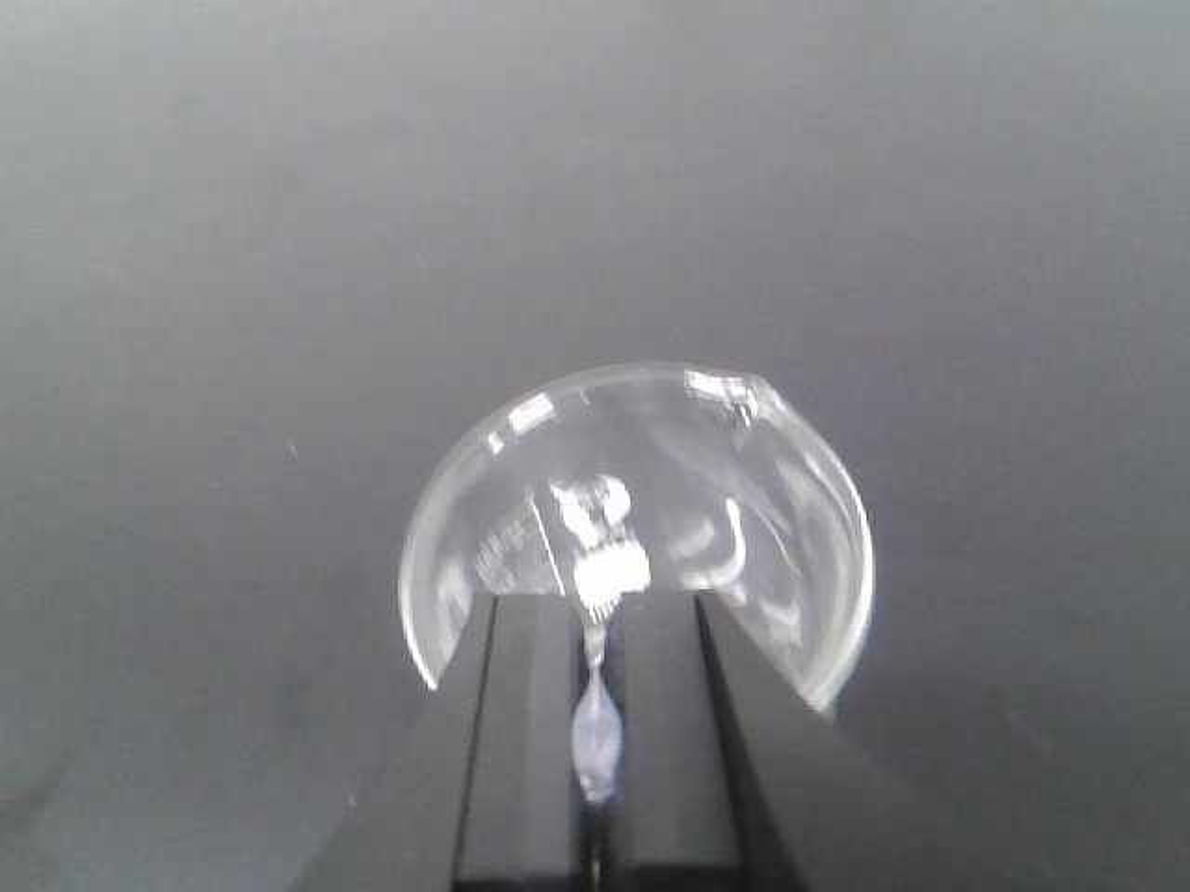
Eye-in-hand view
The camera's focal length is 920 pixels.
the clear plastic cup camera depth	19.8 centimeters
